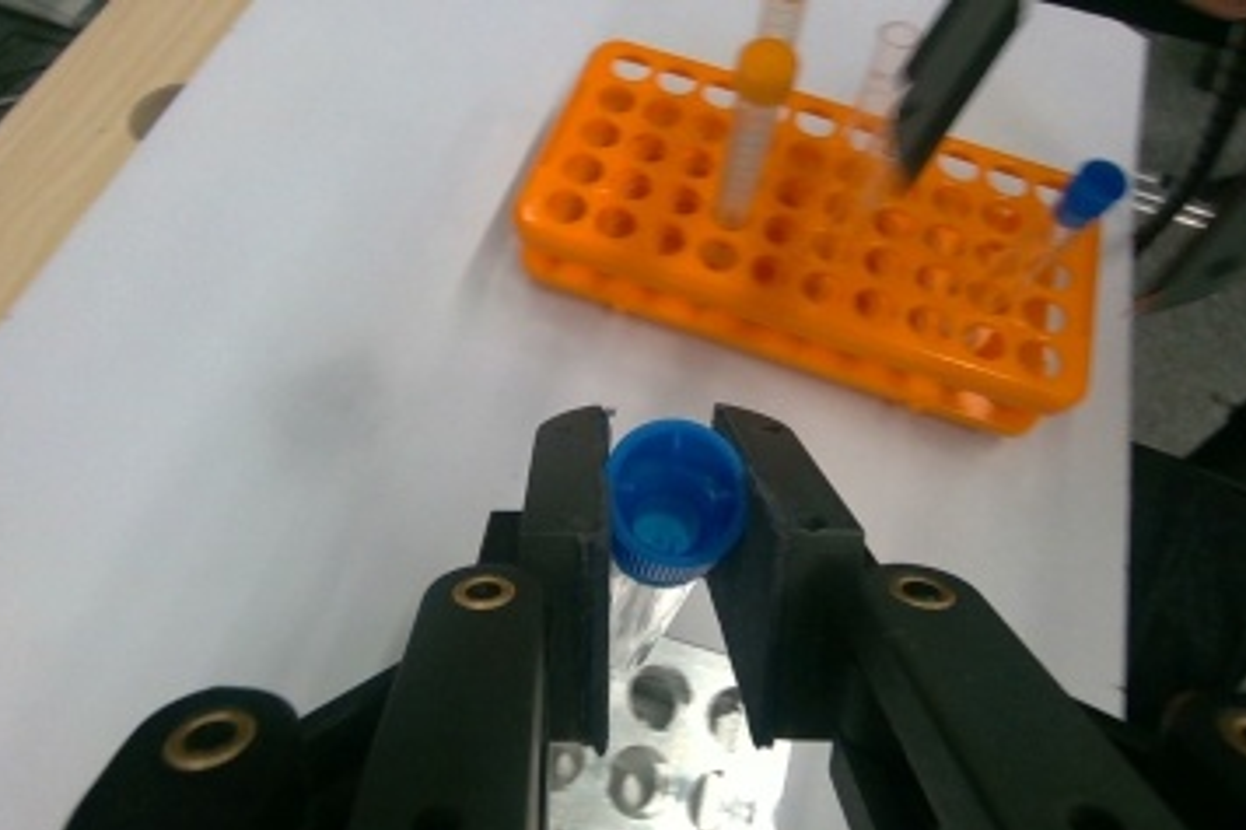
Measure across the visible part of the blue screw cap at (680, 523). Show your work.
True size: about 1.9 cm
Edges: (671, 420), (686, 580)
Apparent size = sqrt((686 - 671)^2 + (580 - 420)^2) = 161 px
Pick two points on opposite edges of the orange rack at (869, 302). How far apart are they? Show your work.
True size: about 23.8 cm
Edges: (544, 153), (1089, 321)
Apparent size = sqrt((1089 - 544)^2 + (321 - 153)^2) = 570 px
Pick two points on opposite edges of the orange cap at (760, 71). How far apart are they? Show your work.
True size: about 1.8 cm
Edges: (736, 71), (792, 71)
Apparent size = 792 - 736 = 56 px
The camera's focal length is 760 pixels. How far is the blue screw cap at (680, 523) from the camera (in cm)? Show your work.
Distance from the camera = focal length * true size / apparent size = 760 * 1.9 / 161 = 9.0 cm
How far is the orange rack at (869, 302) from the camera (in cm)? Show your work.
Distance from the camera = focal length * true size / apparent size = 760 * 23.8 / 570 = 31.7 cm
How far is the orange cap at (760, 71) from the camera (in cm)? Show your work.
Distance from the camera = focal length * true size / apparent size = 760 * 1.8 / 56 = 24.4 cm
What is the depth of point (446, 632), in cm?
6.6
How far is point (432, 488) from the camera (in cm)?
31.7
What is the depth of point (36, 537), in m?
0.30
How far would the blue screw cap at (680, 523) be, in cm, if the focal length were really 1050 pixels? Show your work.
Distance from the camera = focal length * true size / apparent size = 1050 * 1.9 / 161 = 12.4 cm
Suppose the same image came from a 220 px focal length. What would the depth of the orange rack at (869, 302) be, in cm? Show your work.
Distance from the camera = focal length * true size / apparent size = 220 * 23.8 / 570 = 9.2 cm
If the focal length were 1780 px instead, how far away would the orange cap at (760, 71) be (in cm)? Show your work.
Distance from the camera = focal length * true size / apparent size = 1780 * 1.8 / 56 = 57.2 cm
